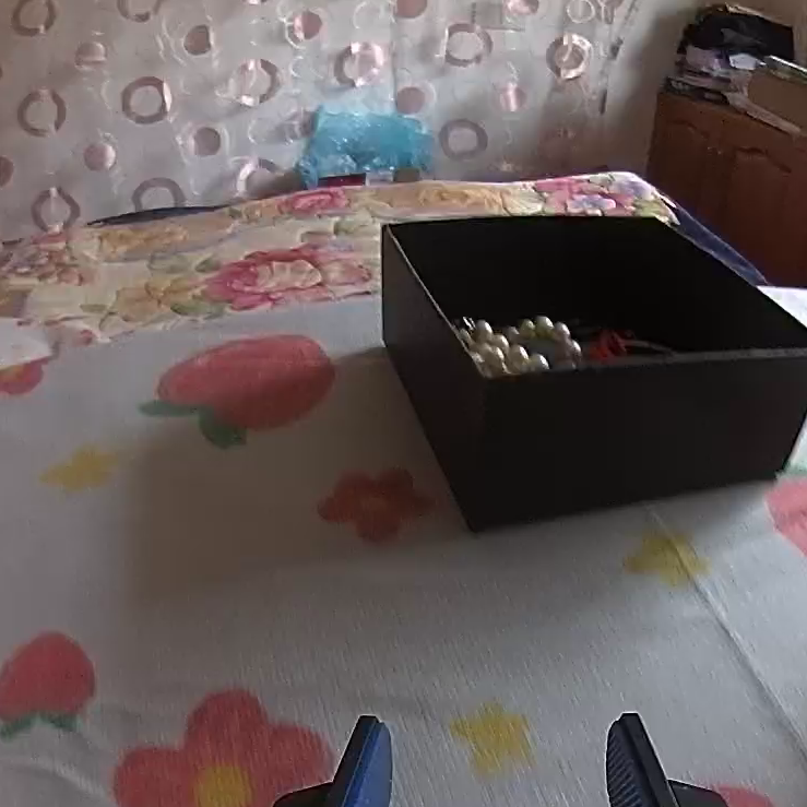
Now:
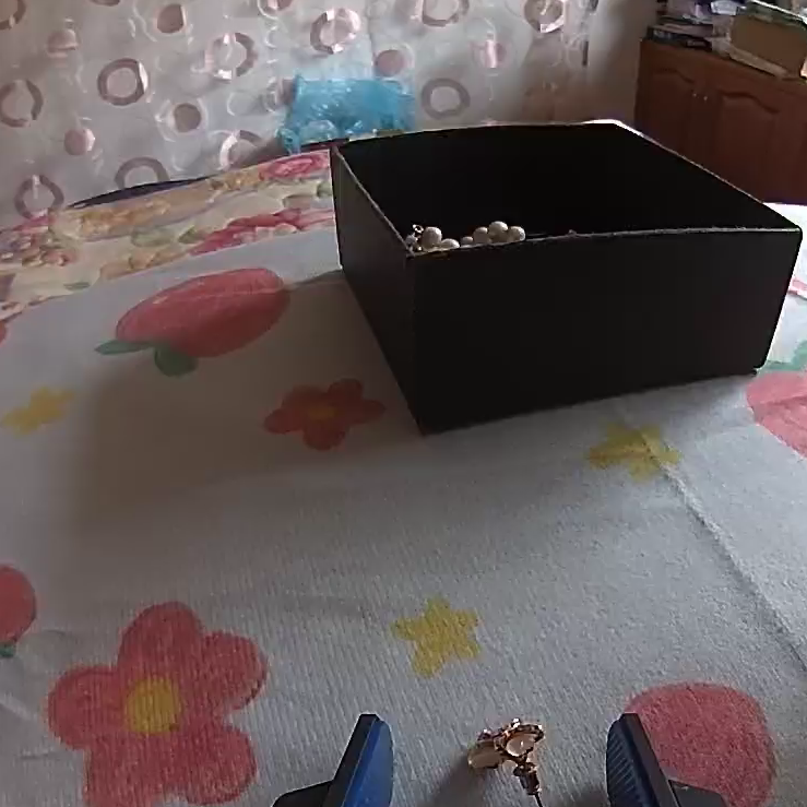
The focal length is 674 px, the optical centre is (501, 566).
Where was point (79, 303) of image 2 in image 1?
[118, 352]
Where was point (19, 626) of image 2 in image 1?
[78, 699]
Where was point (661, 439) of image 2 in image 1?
[690, 547]
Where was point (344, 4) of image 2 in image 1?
[370, 39]
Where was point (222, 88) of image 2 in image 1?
[244, 115]
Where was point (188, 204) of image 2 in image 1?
[205, 233]
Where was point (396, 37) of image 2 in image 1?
[419, 75]
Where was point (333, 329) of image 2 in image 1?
[379, 410]
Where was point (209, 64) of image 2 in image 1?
[232, 90]
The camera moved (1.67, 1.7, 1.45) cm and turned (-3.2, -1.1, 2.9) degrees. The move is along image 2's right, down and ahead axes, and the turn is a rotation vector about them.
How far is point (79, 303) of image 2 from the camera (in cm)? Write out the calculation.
In image 1: (118, 352)
Lens distortion: too large to triangulate
Depth by eye ≈ 25.5 cm
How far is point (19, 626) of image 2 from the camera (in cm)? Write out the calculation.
In image 1: (78, 699)
Lens distortion: too large to triangulate
Depth by eye ≈ 14.3 cm
